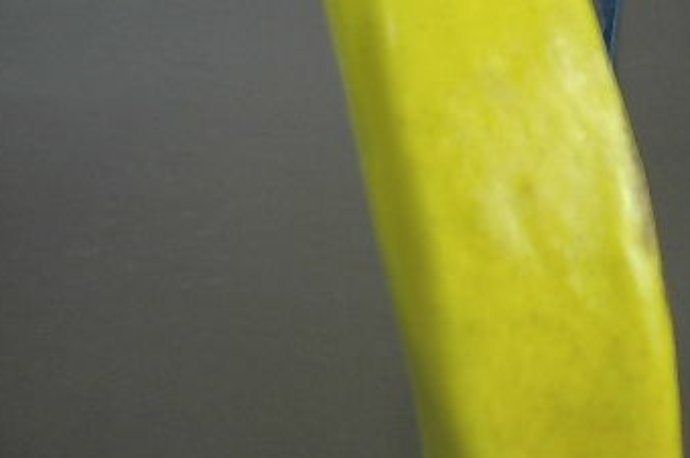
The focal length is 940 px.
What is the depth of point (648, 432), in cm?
11.9
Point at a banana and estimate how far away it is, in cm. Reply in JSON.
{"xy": [504, 177], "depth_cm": 12.1}
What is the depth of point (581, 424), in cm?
11.8
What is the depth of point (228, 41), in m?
0.476
